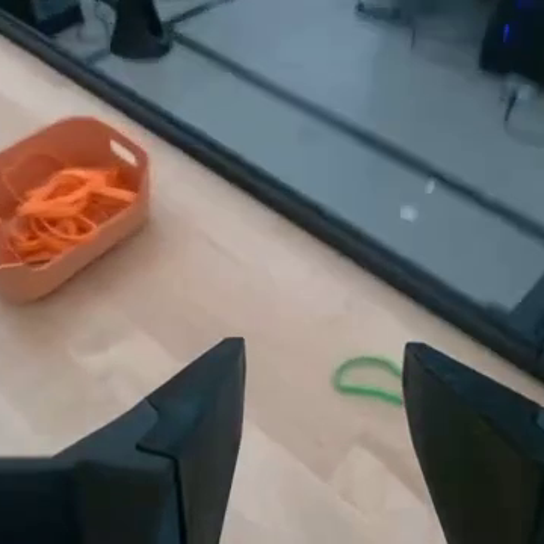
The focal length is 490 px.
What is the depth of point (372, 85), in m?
2.081
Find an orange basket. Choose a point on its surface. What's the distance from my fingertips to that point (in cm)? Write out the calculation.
Where the fingertips would meet: pixel (330, 358), depth ~ 10.9 cm
Orange basket: pixel (79, 141), depth ~ 41.5 cm
Forward = object depth - fingertip depth = 41.5 - 10.9 = 30.6 cm
Right of the fingertips ~ -18.3 cm
Down from the fingertips ~ -13.2 cm
Total distance = sqrt(forward**2 + right**2 + down**2) = sqrt(30.6**2 + (-18.3)**2 + (-13.2)**2) = 38.0 cm
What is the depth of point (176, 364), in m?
0.350
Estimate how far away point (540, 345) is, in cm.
35.5
